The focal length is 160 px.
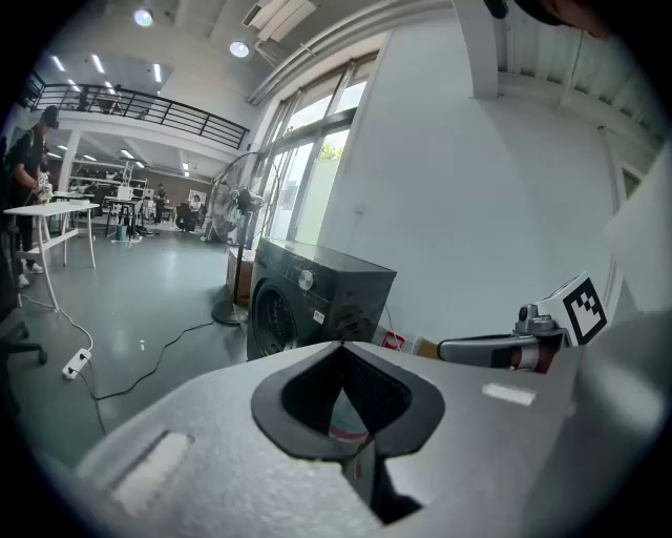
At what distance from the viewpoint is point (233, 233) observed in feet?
11.580

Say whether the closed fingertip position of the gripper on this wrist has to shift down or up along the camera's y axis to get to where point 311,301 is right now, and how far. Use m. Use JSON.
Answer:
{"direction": "down", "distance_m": 0.059}

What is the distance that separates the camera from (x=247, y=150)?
329.1cm

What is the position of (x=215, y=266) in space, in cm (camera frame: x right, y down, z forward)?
(-200.3, 0.4, 224.2)

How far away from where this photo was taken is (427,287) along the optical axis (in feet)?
3.057

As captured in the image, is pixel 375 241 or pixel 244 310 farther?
pixel 244 310

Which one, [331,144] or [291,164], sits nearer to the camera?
[331,144]

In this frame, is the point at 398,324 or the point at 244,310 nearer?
the point at 398,324

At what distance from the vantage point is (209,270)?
2.033 meters

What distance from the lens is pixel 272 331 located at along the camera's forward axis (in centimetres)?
76.5

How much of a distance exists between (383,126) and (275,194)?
2209mm

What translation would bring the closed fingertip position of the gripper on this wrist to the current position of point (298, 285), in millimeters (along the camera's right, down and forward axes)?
(-141, 12, 423)

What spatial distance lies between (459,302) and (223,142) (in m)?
5.963

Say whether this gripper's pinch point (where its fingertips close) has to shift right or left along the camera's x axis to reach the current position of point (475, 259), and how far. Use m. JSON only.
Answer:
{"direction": "right", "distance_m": 0.802}

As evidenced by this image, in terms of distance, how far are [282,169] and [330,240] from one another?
218.2 cm

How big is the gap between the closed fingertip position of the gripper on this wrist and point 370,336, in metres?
0.772

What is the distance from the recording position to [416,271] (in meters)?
0.982

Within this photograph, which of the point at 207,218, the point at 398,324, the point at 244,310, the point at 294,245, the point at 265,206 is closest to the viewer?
the point at 294,245

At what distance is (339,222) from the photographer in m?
1.398

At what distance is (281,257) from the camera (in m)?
0.604

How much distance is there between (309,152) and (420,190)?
2.034 m

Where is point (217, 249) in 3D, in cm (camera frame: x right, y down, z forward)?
(-268.7, -37.4, 306.8)

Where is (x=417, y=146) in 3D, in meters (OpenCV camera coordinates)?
(0.610, -0.915, 0.967)

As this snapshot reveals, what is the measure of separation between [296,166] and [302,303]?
8.695 feet

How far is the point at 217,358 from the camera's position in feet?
2.737

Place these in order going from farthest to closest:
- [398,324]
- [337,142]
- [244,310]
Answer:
[337,142] → [244,310] → [398,324]

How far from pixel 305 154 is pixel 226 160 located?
298.8cm
